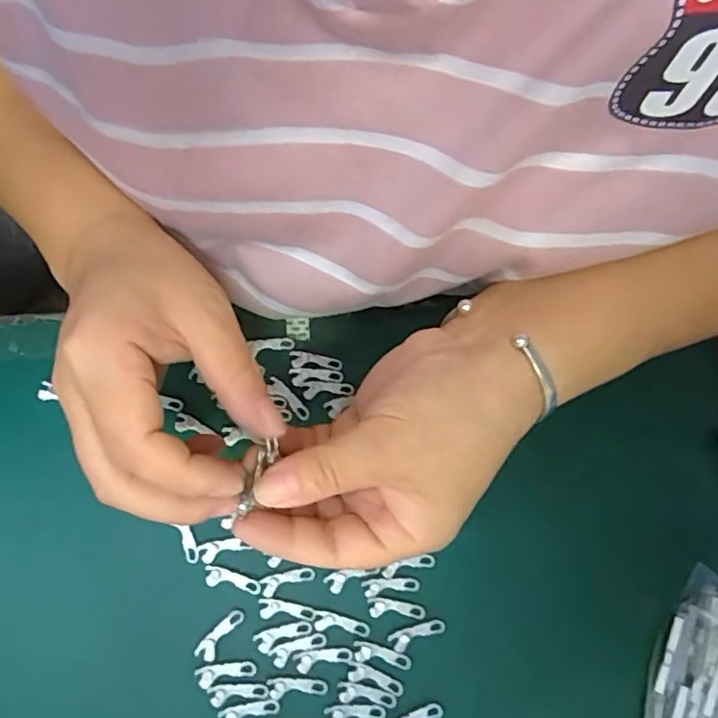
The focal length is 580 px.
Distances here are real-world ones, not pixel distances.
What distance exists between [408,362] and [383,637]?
14.8 centimetres

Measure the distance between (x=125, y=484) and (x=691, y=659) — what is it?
0.927ft

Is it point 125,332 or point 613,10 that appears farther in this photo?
point 125,332

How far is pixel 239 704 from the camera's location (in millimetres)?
269

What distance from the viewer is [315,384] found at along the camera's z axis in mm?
312

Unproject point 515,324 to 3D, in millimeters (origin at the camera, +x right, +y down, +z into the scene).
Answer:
(59, -13, 229)

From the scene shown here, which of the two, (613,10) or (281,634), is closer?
(613,10)

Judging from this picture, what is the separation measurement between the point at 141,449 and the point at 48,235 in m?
0.125

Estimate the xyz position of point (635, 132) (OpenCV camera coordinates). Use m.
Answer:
(0.088, -0.073, 0.200)

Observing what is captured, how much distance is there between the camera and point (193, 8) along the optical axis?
7.06 inches

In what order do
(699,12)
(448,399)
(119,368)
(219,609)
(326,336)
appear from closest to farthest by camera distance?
(699,12)
(119,368)
(448,399)
(219,609)
(326,336)

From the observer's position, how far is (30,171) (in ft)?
0.802

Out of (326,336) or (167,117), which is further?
(326,336)

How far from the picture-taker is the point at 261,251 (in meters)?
0.266

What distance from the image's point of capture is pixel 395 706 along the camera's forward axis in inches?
10.99

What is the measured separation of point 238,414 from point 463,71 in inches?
5.57

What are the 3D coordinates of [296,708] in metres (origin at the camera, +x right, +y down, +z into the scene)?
(-0.030, 0.169, 0.272)

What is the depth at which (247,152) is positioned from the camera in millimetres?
227

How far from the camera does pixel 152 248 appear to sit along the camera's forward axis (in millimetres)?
221

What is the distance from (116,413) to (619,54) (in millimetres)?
183

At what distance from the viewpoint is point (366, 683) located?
279mm

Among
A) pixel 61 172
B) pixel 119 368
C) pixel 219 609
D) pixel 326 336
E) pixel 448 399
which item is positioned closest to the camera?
pixel 119 368

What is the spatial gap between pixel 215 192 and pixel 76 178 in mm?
64
